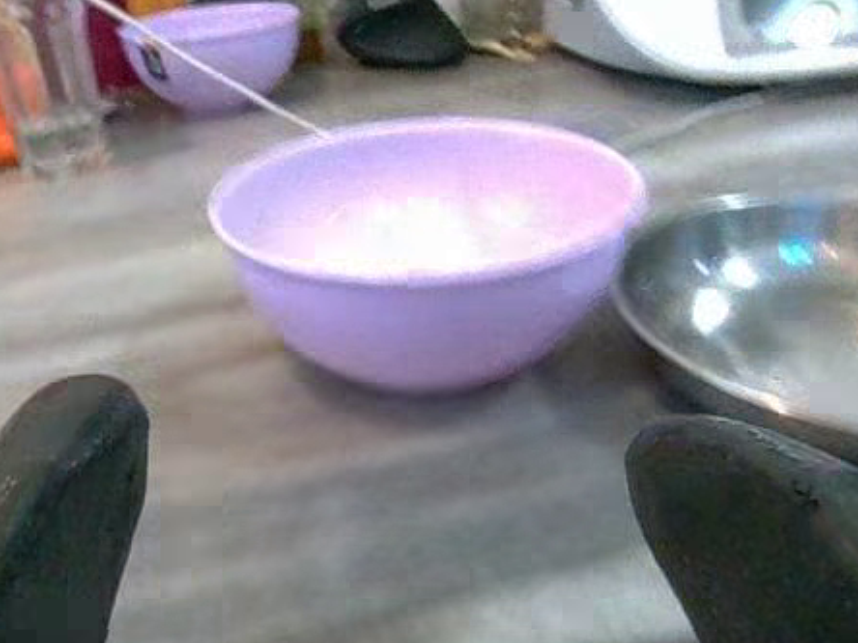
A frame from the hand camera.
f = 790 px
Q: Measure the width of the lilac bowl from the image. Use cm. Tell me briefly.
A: Close to 11.4 centimeters.
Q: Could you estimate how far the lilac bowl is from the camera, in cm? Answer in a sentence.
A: I'd say 30.5 centimeters.
